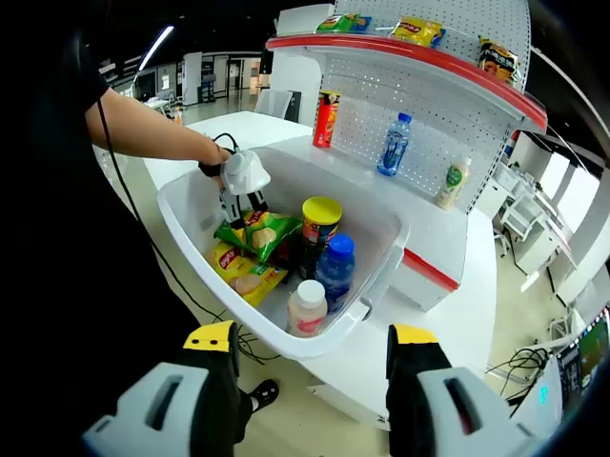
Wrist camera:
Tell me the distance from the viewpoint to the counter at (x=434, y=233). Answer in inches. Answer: approximately 16.7 in
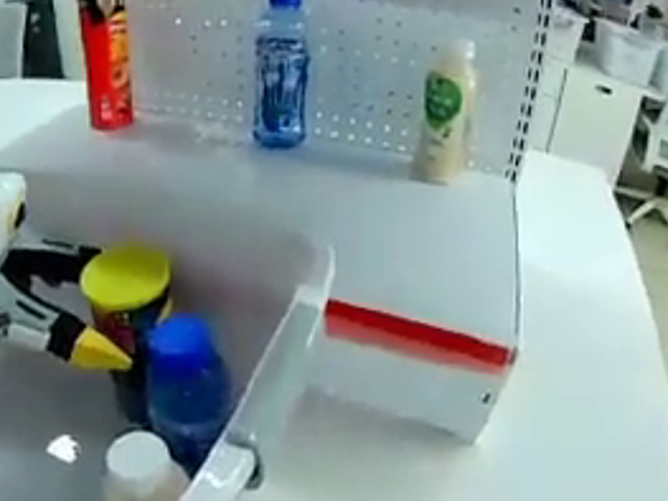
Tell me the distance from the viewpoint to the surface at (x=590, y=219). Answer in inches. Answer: approximately 38.5 in
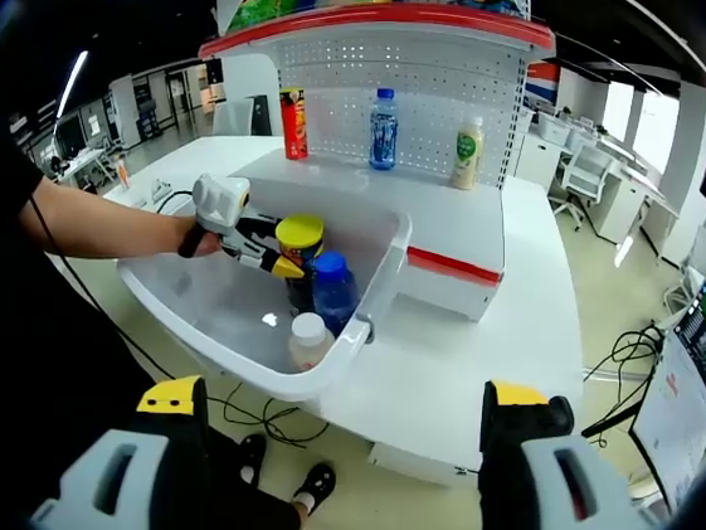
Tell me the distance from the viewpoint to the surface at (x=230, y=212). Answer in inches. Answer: approximately 12.7 in
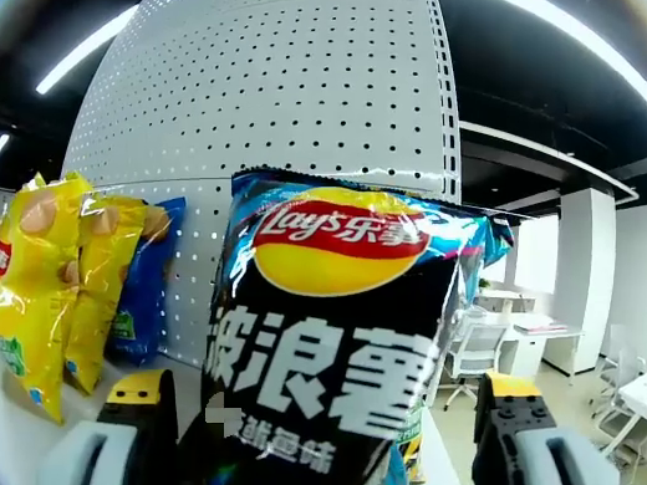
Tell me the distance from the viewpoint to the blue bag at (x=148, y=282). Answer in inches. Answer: approximately 8.9 in
